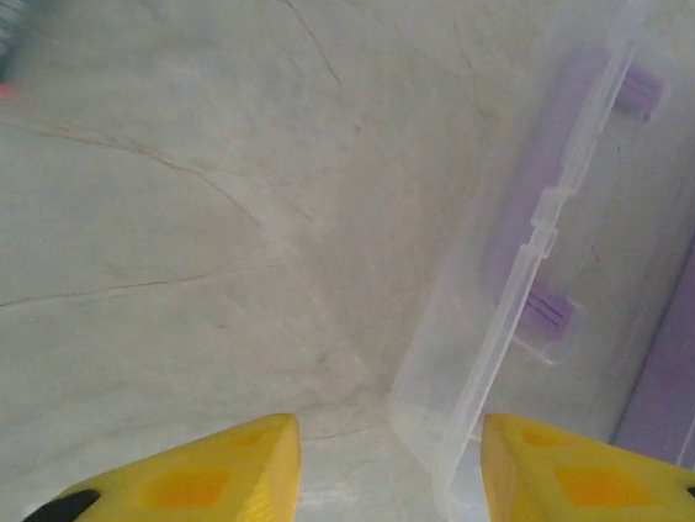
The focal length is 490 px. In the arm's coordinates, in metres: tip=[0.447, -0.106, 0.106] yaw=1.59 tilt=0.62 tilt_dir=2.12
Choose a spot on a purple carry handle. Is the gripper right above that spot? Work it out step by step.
Purple carry handle: pixel (669, 415)
Where the gripper would land: (261, 331)
Gap right in the image ≈ 0.201 m
Gap up in the image ≈ -0.071 m
Image right, in the arm's axes = (cos(yaw), sin(yaw)) = (cos(1.59), sin(1.59)) = (-0.019, 1.000)
Image up, in the arm's axes = (-sin(yaw), cos(yaw)) = (-1.000, -0.019)
Move = gap right · image right + gap up · image up = 0.201 · (-0.019, 1.000) + (-0.071) · (-1.000, -0.019) = (0.067, 0.202) m
Target = tip + move = (0.447, -0.106) + (0.067, 0.202) = (0.514, 0.096) m
Distance to move = √(0.067² + 0.202²) = 0.213 m
Lined up (within 0.02 m)? 0.213 ≥ 0.02, so no
